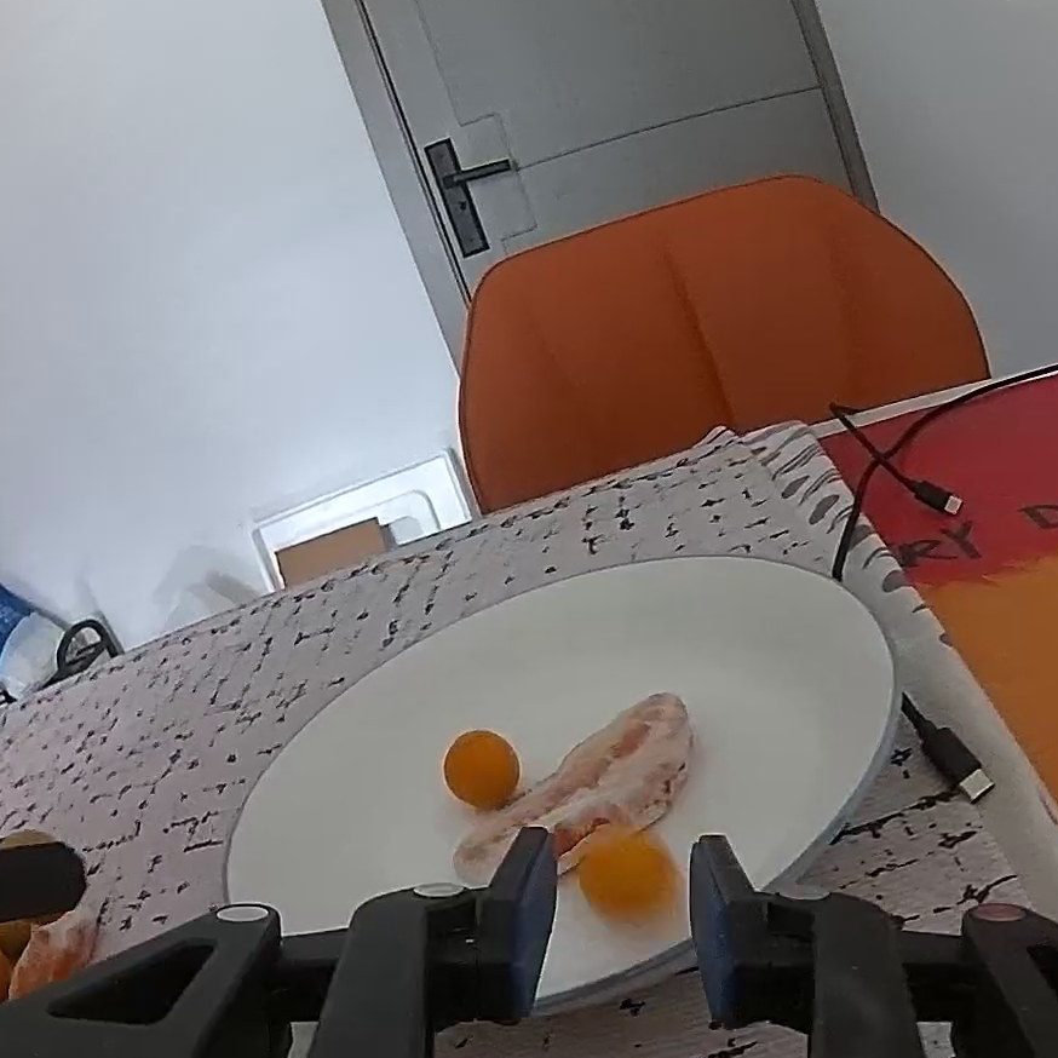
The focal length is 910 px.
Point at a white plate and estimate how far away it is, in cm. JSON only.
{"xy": [782, 663], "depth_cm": 27.9}
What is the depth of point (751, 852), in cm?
22.6
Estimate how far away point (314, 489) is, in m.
1.79
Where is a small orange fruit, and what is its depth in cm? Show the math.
Location: (479, 768)
Opposite edges: (443, 770), (519, 770)
Size in the image = 519 - 443 = 76 px
True size ≈ 2.5 cm
Distance = focal length * true size / size in the image = 910 * 2.5 / 76 = 29.9 cm
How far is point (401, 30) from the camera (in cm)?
139.2
